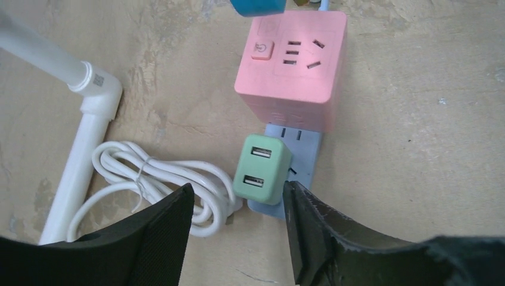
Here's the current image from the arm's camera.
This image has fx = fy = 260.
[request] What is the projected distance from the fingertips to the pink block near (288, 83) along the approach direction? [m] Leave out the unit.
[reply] 0.043
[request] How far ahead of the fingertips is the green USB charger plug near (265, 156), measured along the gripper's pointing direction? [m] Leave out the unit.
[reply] 0.017
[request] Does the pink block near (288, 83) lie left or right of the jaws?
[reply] right
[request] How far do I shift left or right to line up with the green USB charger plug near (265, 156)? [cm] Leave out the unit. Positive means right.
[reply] +1.4
